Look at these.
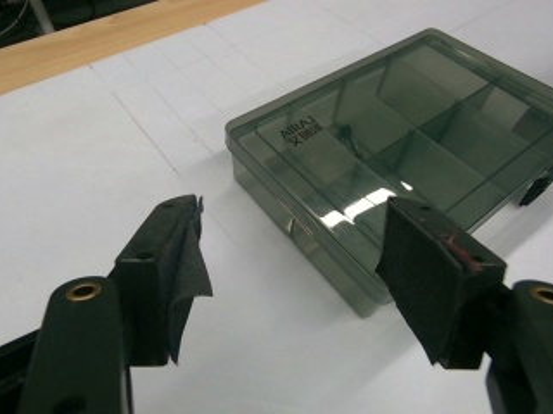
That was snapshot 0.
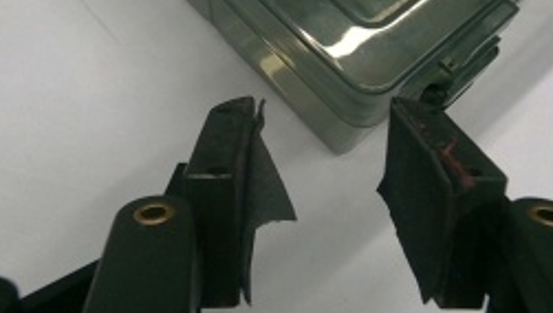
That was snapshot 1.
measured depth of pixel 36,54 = 15.9 centimetres
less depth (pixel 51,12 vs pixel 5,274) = pixel 5,274
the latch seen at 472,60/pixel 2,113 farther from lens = pixel 2,113
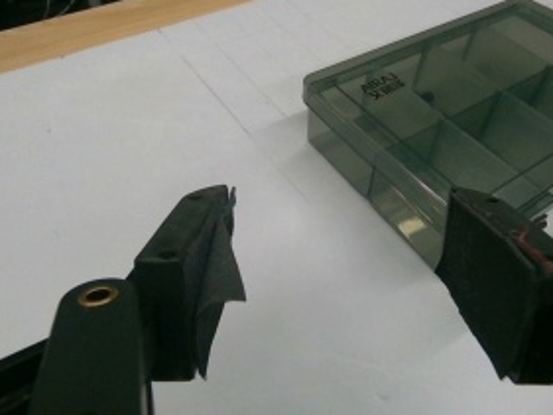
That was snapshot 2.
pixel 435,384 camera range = 18.4 centimetres
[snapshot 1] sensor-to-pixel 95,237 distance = 14.1 centimetres
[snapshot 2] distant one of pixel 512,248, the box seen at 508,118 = the box seen at 508,118
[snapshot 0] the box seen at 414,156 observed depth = 24.7 centimetres
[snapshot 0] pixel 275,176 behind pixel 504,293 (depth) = 13.1 centimetres
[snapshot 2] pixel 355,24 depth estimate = 36.9 centimetres
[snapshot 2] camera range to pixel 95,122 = 29.2 centimetres
